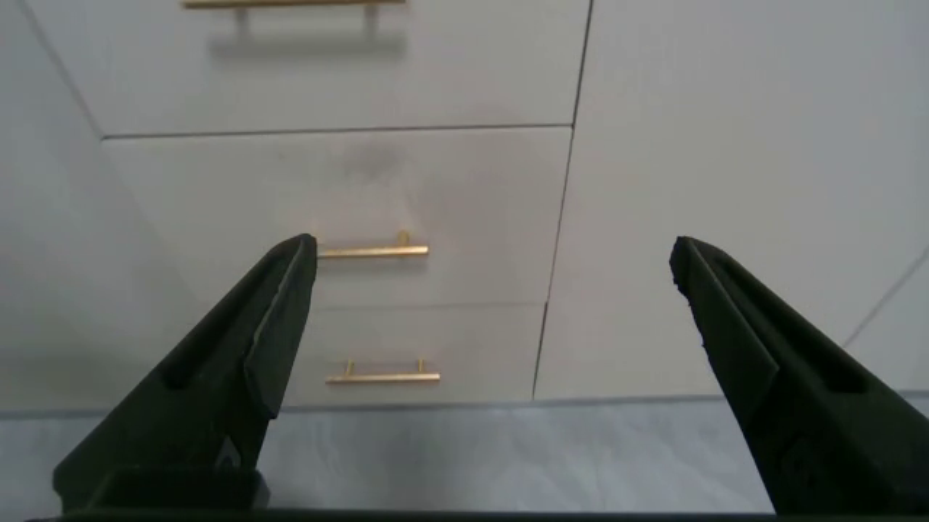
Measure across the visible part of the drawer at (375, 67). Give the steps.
Real span ~ 35.4 cm
Opposite edges: (64, 67), (579, 67)
Span in the image = 579 - 64 = 515 px
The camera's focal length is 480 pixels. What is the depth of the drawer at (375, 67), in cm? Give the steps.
Distance from the camera = focal length * real span / span in the image = 480 * 35.4 / 515 = 33.0 cm
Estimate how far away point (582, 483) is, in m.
0.64
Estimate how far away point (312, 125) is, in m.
0.36
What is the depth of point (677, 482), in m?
0.64
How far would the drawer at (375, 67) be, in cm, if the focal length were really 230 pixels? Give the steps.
Distance from the camera = focal length * real span / span in the image = 230 * 35.4 / 515 = 15.8 cm
